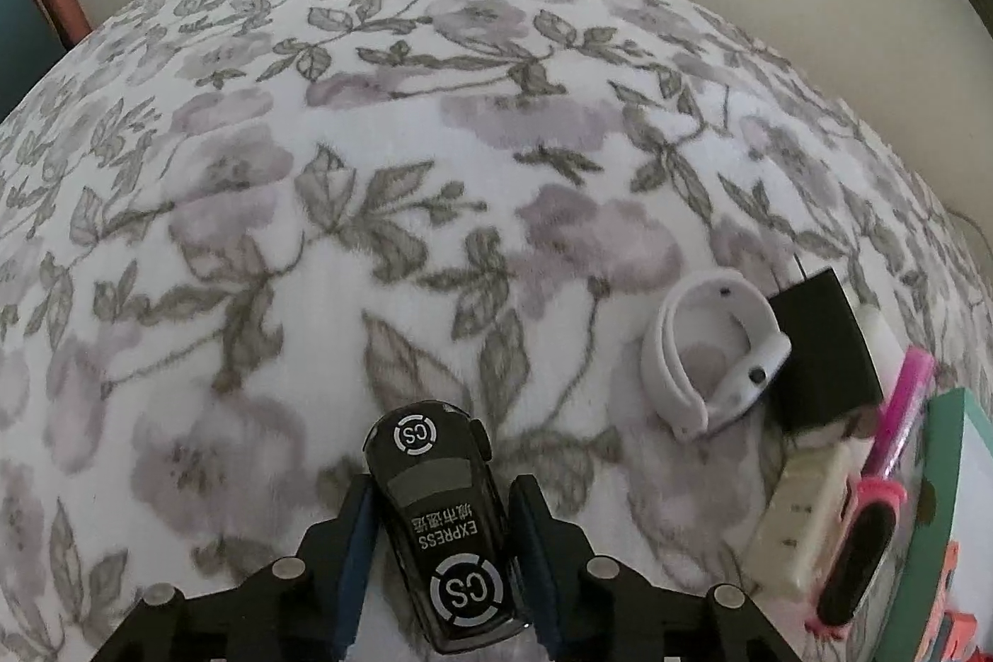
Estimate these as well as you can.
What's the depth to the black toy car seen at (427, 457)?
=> Looks like 0.107 metres.
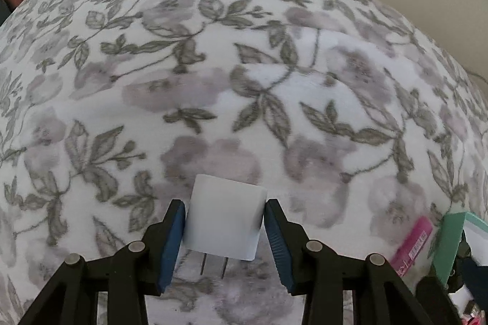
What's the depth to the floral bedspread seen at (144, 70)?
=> Looks like 0.176 metres.
